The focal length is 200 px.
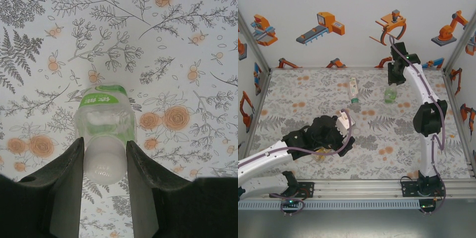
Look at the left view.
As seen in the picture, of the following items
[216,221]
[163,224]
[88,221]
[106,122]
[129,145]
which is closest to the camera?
[216,221]

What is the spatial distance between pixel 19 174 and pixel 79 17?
26.9 centimetres

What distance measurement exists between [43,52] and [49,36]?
0.023 metres

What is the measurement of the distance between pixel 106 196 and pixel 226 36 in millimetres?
307

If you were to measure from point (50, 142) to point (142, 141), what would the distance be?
14.6cm

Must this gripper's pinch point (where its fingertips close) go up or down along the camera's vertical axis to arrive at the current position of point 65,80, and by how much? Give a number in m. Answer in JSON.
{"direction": "up", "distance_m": 0.074}

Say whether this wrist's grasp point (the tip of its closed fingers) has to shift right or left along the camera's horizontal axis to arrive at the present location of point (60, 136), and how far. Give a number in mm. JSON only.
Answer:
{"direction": "left", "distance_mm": 83}

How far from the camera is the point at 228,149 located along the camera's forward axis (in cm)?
32.1

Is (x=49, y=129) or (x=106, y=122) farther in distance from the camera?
(x=49, y=129)

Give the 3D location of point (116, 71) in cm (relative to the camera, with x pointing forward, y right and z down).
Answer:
(27.2, -0.4, -6.7)

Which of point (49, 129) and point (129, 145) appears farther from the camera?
point (49, 129)

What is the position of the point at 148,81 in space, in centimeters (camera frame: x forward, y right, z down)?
(27.8, 4.1, -5.4)

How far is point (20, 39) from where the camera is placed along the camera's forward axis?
0.252 m

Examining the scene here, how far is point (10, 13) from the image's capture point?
242mm

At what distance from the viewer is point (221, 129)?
0.308 meters

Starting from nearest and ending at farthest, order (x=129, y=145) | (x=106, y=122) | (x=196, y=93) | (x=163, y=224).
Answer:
1. (x=163, y=224)
2. (x=129, y=145)
3. (x=106, y=122)
4. (x=196, y=93)

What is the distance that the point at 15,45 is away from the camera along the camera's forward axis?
25.5 cm

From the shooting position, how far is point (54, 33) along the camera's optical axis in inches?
9.92

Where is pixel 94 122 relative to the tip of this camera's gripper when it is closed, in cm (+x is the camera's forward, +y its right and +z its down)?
(1.1, -1.1, -1.6)

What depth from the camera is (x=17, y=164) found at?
1.042 ft

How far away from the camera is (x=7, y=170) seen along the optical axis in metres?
0.321

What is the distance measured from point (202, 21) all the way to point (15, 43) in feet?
0.817

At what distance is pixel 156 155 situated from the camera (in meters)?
0.320

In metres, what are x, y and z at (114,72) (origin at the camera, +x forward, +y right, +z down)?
(0.272, -0.007, -0.065)

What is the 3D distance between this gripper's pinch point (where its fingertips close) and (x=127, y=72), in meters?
0.151

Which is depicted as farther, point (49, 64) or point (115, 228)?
point (115, 228)

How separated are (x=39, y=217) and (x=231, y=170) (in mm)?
354
